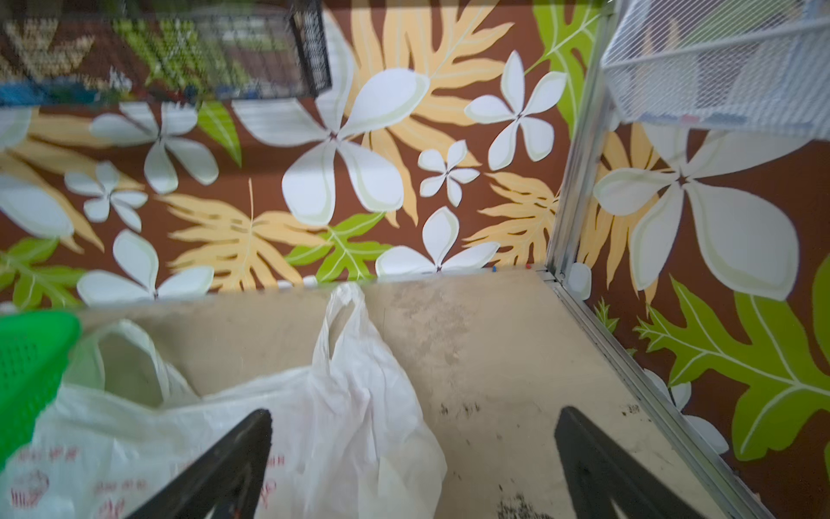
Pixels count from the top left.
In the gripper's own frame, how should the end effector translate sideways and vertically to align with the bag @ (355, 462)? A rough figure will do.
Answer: left 5 centimeters, then down 17 centimeters
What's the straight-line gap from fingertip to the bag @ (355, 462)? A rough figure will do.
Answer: 19 centimeters
